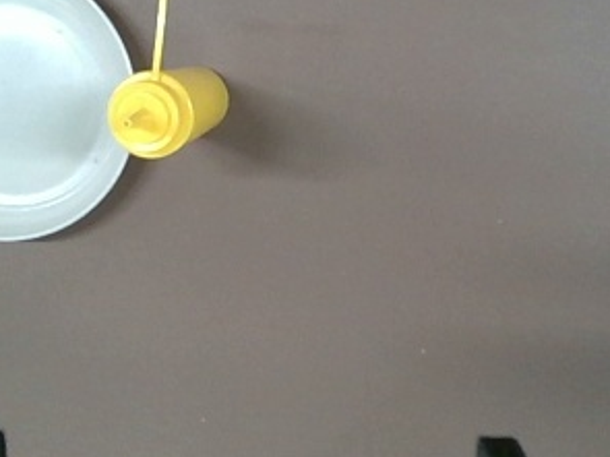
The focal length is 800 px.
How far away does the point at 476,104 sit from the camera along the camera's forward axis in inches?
21.84

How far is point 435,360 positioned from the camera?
59.9cm

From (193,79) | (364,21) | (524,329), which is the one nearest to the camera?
(193,79)

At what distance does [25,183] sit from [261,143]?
0.572 ft

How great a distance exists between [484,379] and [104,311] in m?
0.286

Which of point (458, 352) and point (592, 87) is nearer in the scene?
point (592, 87)

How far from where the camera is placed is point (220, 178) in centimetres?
57.7

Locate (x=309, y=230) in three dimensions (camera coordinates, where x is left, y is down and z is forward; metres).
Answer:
(-0.003, 0.000, 0.581)

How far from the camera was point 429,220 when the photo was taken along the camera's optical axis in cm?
57.5

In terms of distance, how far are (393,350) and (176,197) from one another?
195 mm

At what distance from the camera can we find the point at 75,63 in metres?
0.558

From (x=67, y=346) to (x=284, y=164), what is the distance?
0.217m

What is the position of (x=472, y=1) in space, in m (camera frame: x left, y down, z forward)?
(-0.115, -0.157, 0.539)

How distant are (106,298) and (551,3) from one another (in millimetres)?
383

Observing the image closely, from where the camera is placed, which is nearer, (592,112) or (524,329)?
(592,112)

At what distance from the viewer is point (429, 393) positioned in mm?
605

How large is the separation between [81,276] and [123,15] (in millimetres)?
194

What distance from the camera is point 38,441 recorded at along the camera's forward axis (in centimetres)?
63.0

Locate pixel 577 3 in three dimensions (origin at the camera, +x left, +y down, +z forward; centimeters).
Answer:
(-18.7, -15.5, 53.7)

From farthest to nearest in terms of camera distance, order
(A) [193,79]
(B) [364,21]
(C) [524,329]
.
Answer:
(C) [524,329] > (B) [364,21] > (A) [193,79]

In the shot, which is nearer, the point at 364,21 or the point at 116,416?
the point at 364,21

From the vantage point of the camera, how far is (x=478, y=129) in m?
0.559

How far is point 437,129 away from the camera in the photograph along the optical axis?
56.0 centimetres
